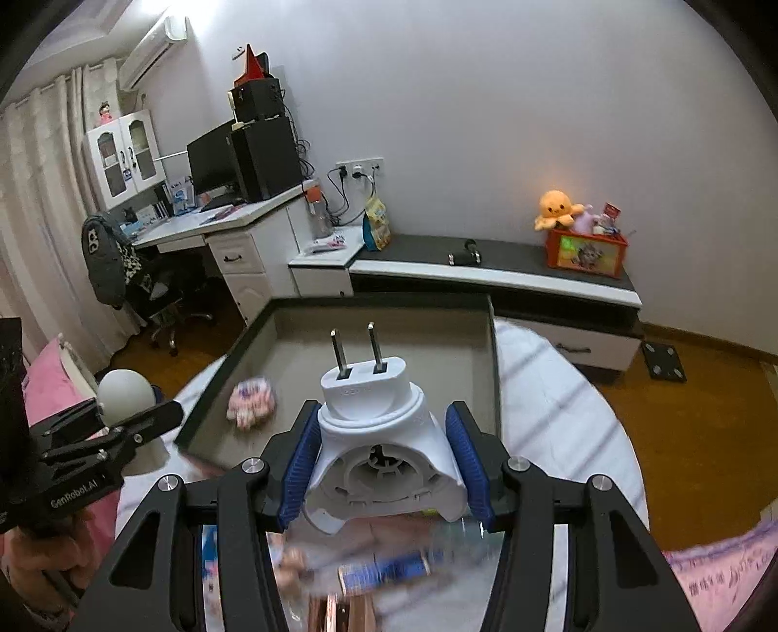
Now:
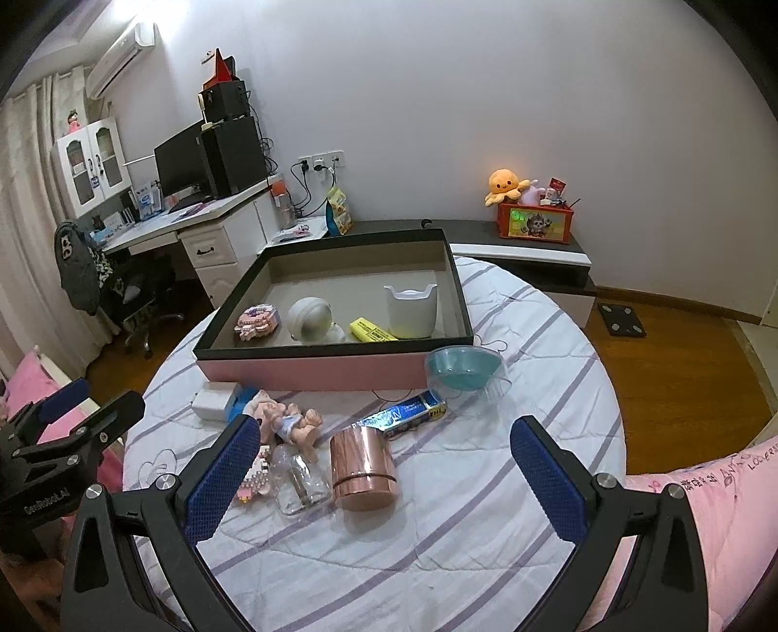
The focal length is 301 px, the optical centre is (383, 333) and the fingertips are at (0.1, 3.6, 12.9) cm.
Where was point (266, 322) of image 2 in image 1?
[264, 403]
